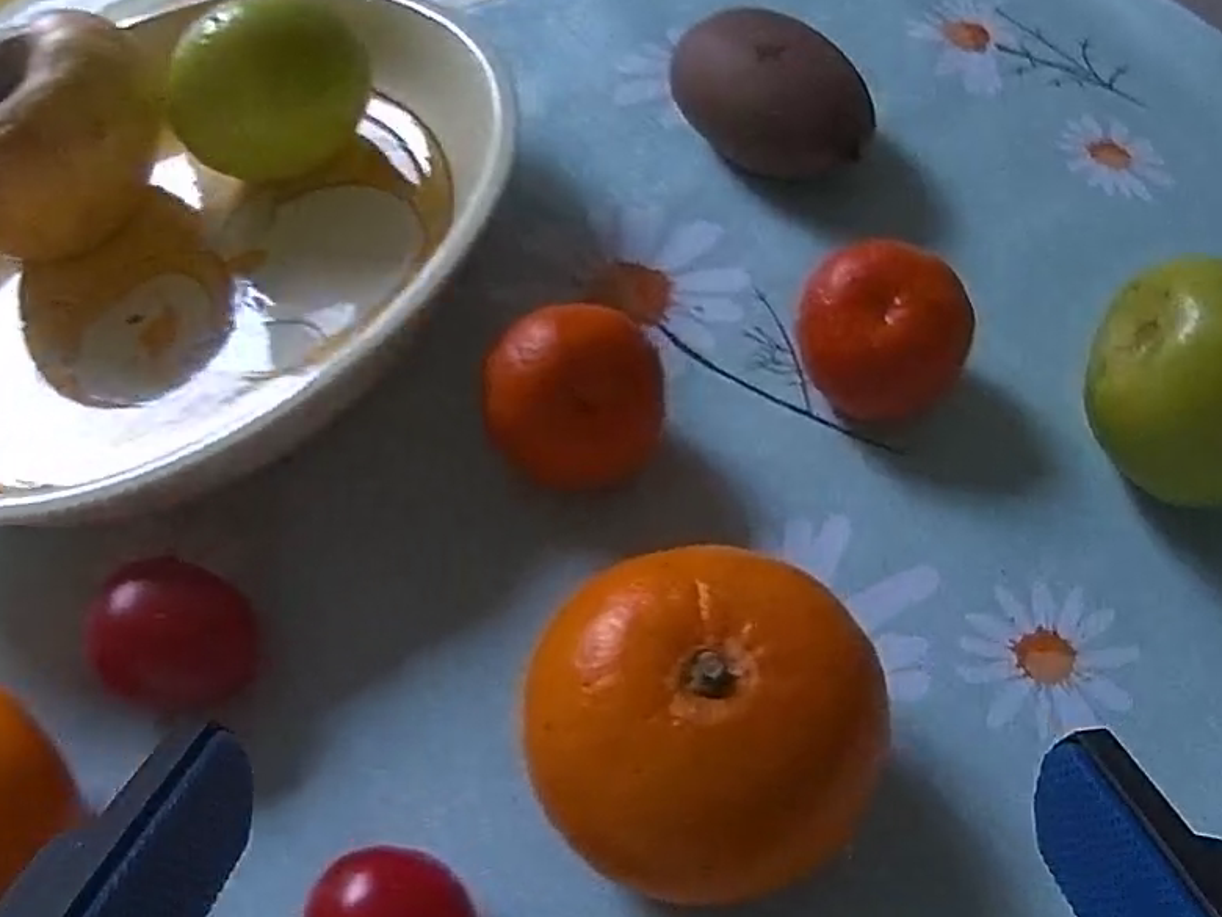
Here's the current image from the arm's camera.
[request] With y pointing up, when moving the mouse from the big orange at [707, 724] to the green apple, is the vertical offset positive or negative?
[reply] positive
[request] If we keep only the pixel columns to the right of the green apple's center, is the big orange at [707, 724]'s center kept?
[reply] no
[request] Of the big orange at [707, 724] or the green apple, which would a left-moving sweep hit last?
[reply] the big orange
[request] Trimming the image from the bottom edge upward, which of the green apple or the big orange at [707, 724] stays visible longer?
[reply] the green apple
